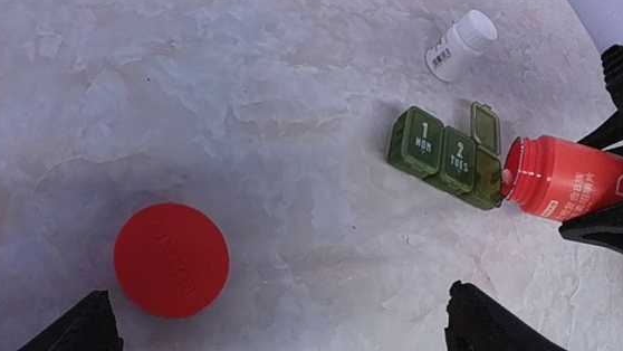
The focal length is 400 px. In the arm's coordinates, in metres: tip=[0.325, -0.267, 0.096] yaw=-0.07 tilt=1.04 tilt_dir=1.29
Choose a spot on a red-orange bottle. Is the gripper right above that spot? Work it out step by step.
Red-orange bottle: pixel (559, 180)
Spot straight below the gripper: (217, 323)
Gap right in the image: about 0.178 m
Gap up in the image: about 0.060 m
Image right, in the arm's axes = (cos(yaw), sin(yaw)) = (cos(-0.07), sin(-0.07)) = (0.998, -0.070)
Image up, in the arm's axes = (-sin(yaw), cos(yaw)) = (0.070, 0.998)
Move = gap right * image right + gap up * image up = 0.178 * (0.998, -0.070) + 0.060 * (0.070, 0.998) = (0.182, 0.047) m
Goal = tip + move = (0.325, -0.267) + (0.182, 0.047) = (0.507, -0.220) m
Length of the move = sqrt(0.182^2 + 0.047^2) = 0.188 m
Lined up (within 0.02 m)? 0.188 >= 0.02, so no
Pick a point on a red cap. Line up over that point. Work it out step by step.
Red cap: pixel (170, 249)
Spot straight below the gripper: (217, 323)
Gap right in the image: about -0.025 m
Gap up in the image: about 0.030 m
Image right, in the arm's axes = (cos(yaw), sin(yaw)) = (cos(-0.07), sin(-0.07)) = (0.998, -0.070)
Image up, in the arm's axes = (-sin(yaw), cos(yaw)) = (0.070, 0.998)
Move = gap right * image right + gap up * image up = -0.025 * (0.998, -0.070) + 0.030 * (0.070, 0.998) = (-0.023, 0.032) m
Goal = tip + move = (0.325, -0.267) + (-0.023, 0.032) = (0.302, -0.235) m
Length of the move = sqrt((-0.023)^2 + 0.032^2) = 0.039 m
Lined up before moving (within 0.02 m)? 0.039 >= 0.02, so no
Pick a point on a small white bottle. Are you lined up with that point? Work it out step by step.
Small white bottle: pixel (466, 43)
Spot straight below the gripper: (217, 323)
Gap right in the image: about 0.165 m
Gap up in the image: about 0.181 m
Image right, in the arm's axes = (cos(yaw), sin(yaw)) = (cos(-0.07), sin(-0.07)) = (0.998, -0.070)
Image up, in the arm's axes = (-sin(yaw), cos(yaw)) = (0.070, 0.998)
Move = gap right * image right + gap up * image up = 0.165 * (0.998, -0.070) + 0.181 * (0.070, 0.998) = (0.177, 0.169) m
Goal = tip + move = (0.325, -0.267) + (0.177, 0.169) = (0.502, -0.098) m
Length of the move = sqrt(0.177^2 + 0.169^2) = 0.245 m
Lined up (within 0.02 m)? 0.245 >= 0.02, so no
